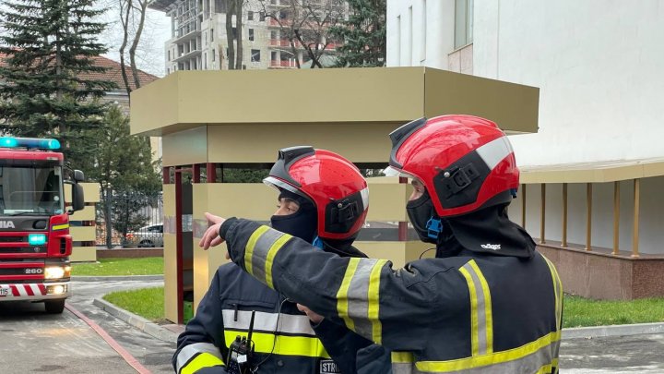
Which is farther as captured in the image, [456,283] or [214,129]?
[214,129]

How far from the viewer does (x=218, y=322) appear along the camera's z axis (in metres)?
2.62

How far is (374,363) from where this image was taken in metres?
2.07

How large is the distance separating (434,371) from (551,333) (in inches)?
18.0

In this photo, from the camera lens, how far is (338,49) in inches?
1396

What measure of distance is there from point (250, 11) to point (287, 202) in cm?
3957

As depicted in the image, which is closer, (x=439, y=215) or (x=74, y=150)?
(x=439, y=215)

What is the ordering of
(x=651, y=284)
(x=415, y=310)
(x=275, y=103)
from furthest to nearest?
(x=651, y=284) → (x=275, y=103) → (x=415, y=310)

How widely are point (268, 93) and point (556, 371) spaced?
656 cm

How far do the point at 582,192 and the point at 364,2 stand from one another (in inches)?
843

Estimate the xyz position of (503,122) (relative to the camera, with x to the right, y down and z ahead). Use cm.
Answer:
(219, -83, 879)

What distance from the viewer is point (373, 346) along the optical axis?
2115 mm

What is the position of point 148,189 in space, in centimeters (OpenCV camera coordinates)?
(-707, 11, 2647)

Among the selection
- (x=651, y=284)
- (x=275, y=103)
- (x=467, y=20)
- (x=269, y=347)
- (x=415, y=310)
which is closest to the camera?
(x=415, y=310)

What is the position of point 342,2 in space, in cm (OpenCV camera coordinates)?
(60, -1048, 3894)

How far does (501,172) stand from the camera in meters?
2.04

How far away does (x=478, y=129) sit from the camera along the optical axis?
2082 millimetres

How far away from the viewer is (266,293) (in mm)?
2586

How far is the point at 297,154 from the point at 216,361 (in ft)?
2.89

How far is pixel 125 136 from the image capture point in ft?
96.9

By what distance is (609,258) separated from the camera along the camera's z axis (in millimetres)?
13500

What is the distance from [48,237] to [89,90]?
18265mm

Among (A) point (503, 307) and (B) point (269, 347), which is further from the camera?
(B) point (269, 347)
